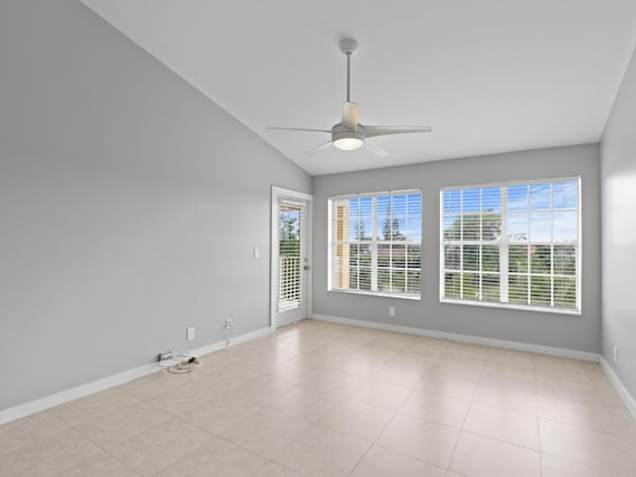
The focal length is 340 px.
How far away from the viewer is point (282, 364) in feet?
12.4

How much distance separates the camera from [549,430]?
238 cm

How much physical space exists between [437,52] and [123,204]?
318 cm

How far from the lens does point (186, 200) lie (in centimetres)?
390

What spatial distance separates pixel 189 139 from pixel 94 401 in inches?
108

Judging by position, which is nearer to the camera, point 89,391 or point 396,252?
point 89,391

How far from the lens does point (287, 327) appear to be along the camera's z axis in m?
5.34

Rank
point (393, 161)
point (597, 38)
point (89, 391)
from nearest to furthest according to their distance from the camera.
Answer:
point (597, 38) < point (89, 391) < point (393, 161)

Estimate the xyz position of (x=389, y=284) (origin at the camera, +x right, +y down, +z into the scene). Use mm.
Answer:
(1137, 737, 5278)

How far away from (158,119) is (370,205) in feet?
10.7

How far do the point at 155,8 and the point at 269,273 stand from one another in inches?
131

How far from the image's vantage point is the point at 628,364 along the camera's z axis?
2.70 meters

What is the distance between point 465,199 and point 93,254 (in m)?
4.42

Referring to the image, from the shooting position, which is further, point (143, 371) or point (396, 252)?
point (396, 252)

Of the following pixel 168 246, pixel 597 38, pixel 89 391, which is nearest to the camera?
pixel 597 38

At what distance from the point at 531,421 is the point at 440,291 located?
2.31 meters

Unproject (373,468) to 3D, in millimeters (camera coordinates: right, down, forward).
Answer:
(337, 1388, 2009)

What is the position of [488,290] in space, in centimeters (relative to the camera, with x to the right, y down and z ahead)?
(231, 70, 442)

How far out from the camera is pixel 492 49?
2638 mm

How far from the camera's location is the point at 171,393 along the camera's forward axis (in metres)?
3.08

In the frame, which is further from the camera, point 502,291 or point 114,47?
point 502,291

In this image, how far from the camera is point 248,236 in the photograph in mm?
4693

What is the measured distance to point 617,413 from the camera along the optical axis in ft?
8.48
